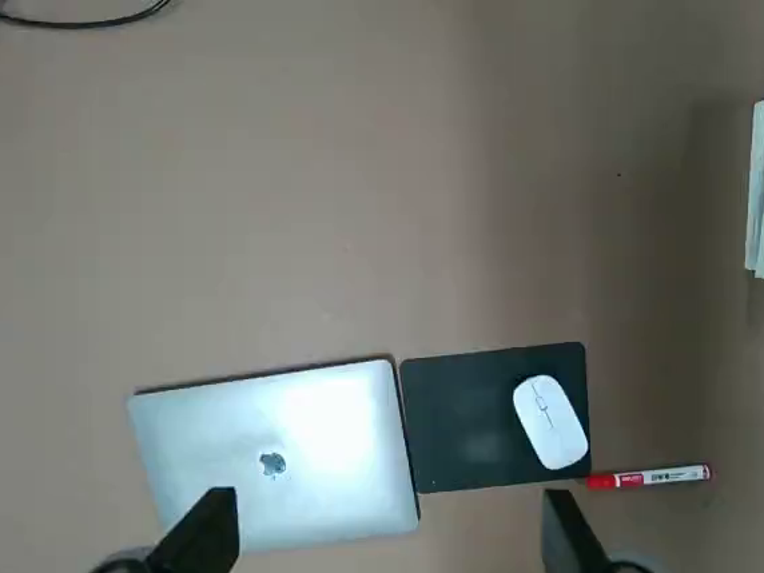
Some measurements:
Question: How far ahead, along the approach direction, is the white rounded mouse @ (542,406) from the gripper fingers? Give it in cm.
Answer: 40.5

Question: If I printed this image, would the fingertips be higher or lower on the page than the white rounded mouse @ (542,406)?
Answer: lower

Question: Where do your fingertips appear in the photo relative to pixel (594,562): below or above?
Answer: above

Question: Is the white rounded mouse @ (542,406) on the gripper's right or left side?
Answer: right

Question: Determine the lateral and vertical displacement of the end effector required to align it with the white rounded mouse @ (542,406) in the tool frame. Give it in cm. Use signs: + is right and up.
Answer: 13.4, -8.7

